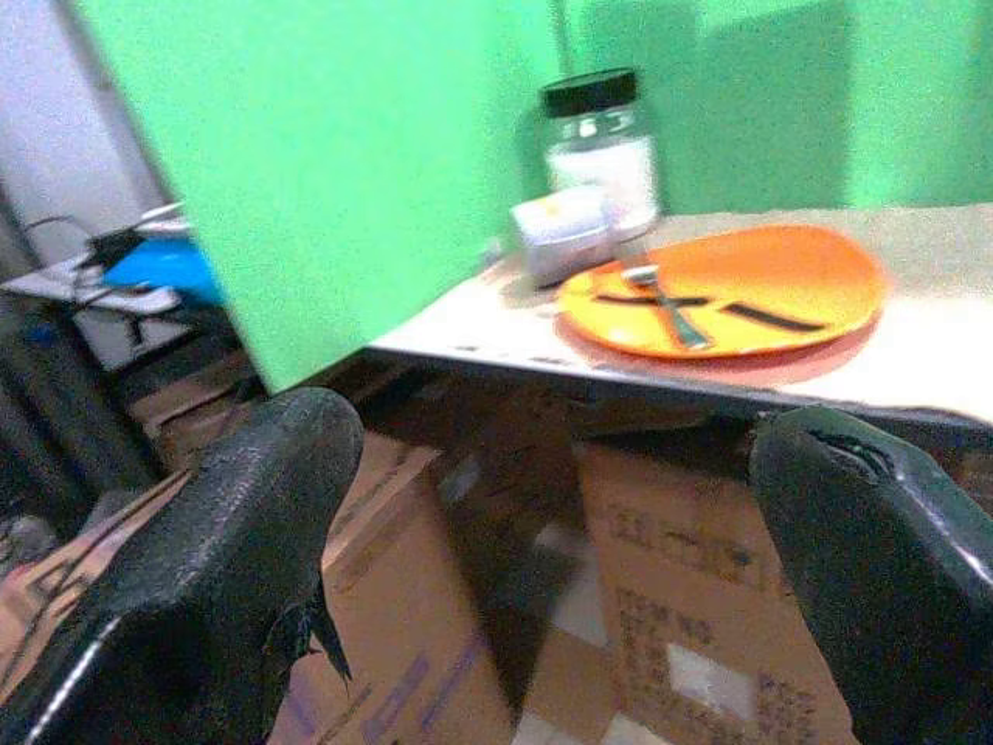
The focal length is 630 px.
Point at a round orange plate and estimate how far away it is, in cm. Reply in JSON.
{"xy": [804, 275], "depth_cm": 46.5}
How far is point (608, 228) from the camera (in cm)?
53.4
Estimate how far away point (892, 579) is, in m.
0.068
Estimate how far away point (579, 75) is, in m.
0.653
